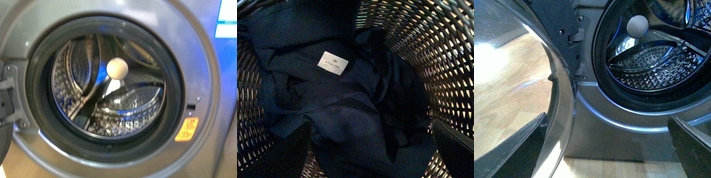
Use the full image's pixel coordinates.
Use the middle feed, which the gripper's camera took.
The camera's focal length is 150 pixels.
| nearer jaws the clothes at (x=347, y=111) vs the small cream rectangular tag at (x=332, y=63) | the clothes |
